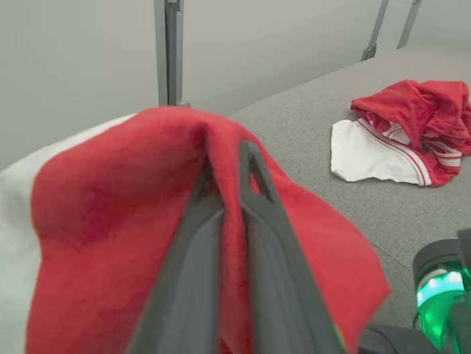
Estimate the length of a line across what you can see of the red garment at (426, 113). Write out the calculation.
Physical size ≈ 15.3 cm
Endpoints: (395, 83), (469, 155)
Size in the image = √((469 - 395)² + (155 - 83)²) = 103 px
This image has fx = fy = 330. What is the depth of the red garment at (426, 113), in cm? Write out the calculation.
Depth = focal length · physical size / size in the image = 330 · 15.3 / 103 = 49.0 cm
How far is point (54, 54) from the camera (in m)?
0.577
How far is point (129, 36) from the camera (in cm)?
66.7
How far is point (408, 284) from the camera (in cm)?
36.5
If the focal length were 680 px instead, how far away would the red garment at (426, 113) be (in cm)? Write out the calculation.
Depth = focal length · physical size / size in the image = 680 · 15.3 / 103 = 101.0 cm
